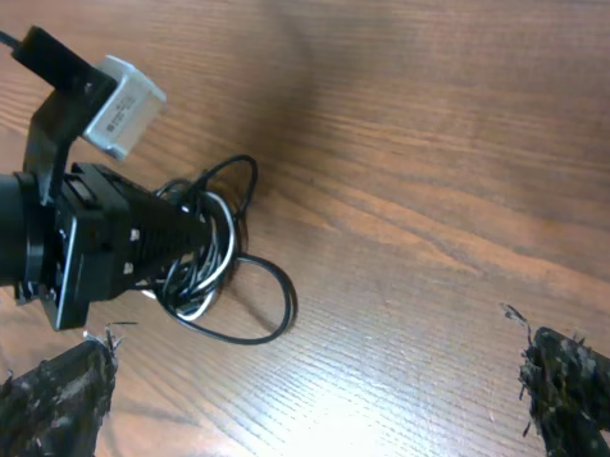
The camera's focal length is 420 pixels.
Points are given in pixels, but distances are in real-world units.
### How long would a straight line from the spot at pixel [127, 23] to the spot at pixel [5, 309] be?
about 35.3 cm

### How long would a straight line from the spot at pixel [604, 352] to the spot at pixel [541, 190] be?
about 10.2 cm

### How long would a straight line from the spot at pixel [585, 389] to the spot at pixel [209, 348] be?
about 31.0 cm

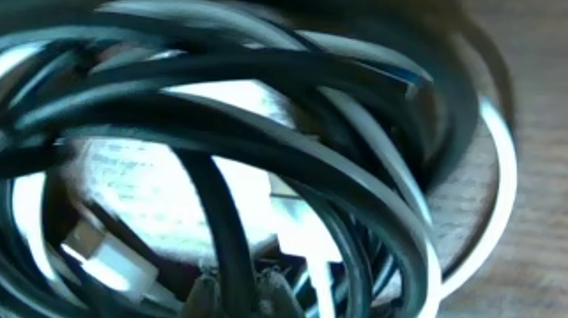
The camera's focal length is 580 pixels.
### How long would a straight line from the spot at pixel [462, 124] to the spot at pixel [547, 23] be?
about 2.3 cm

### How long would a straight line from the spot at pixel [250, 170] to the spot at pixel [87, 313] be?
about 5.4 cm

### How long would a straight line from the spot at pixel [278, 133] to the spot at pixel [422, 249] be?
about 3.5 cm

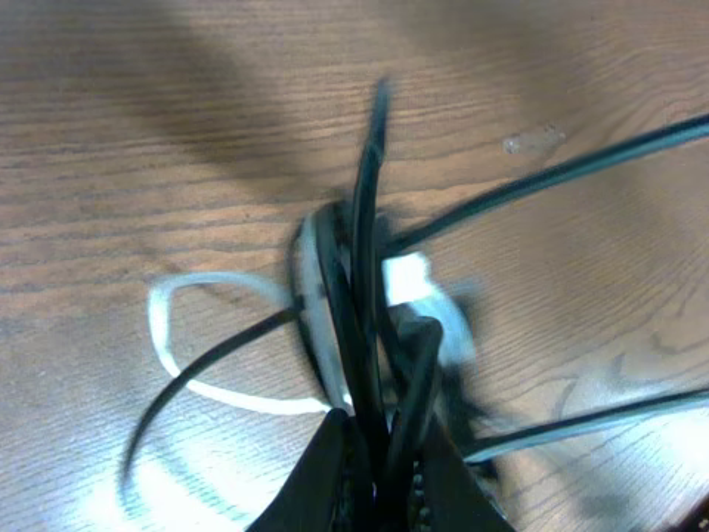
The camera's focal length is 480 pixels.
### How long would a straight line from the spot at pixel [587, 503] to the spot at pixel [172, 161] be?
about 45.3 cm

### How long would a straight line from the spot at pixel [58, 319] to the spot at pixel [198, 71] be?
about 17.2 cm

### How long would a straight line from the spot at pixel [525, 455] to the spot at pixel [528, 315] be?
about 12.1 cm

